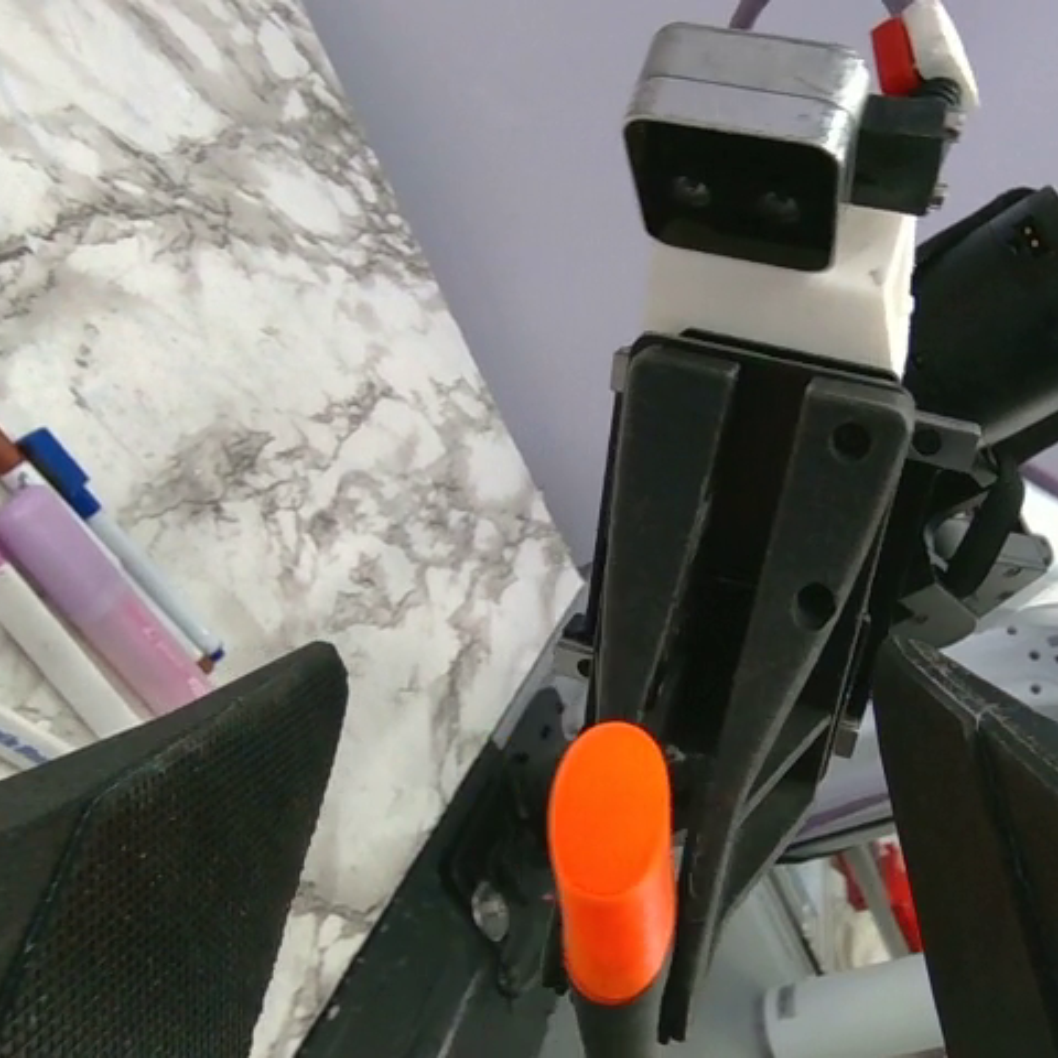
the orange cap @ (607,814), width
1.5 centimeters.
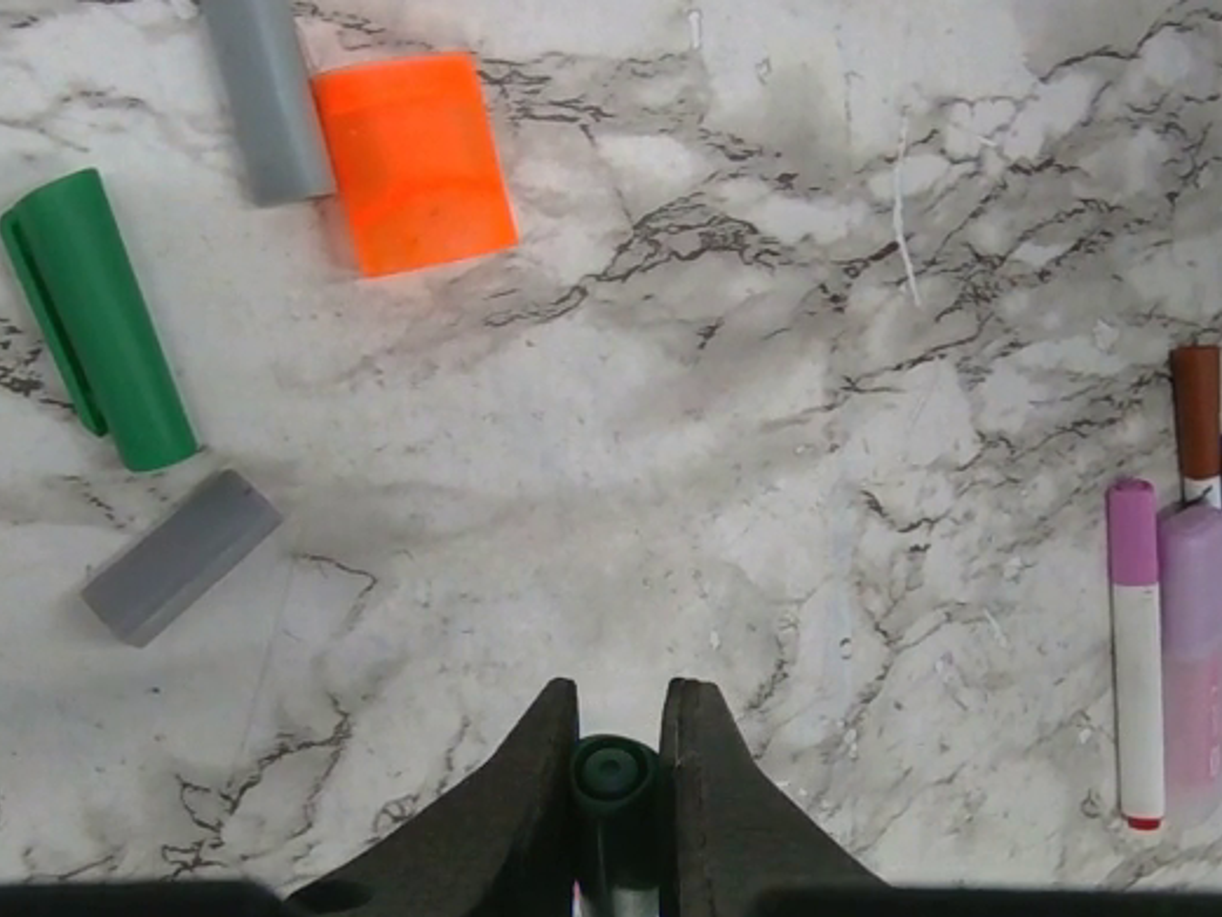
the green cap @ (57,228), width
1.5 centimeters.
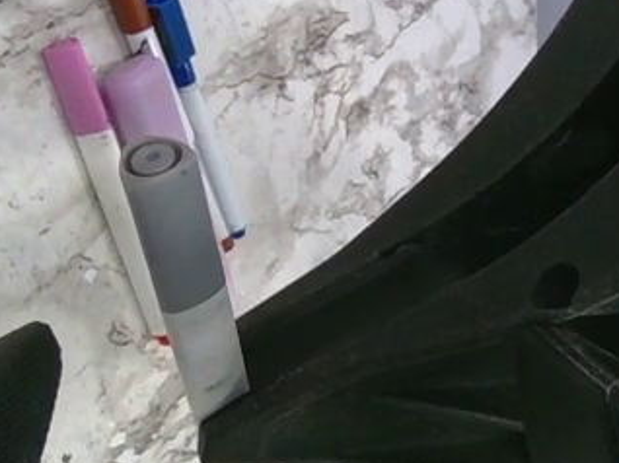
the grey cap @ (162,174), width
1.2 centimeters.
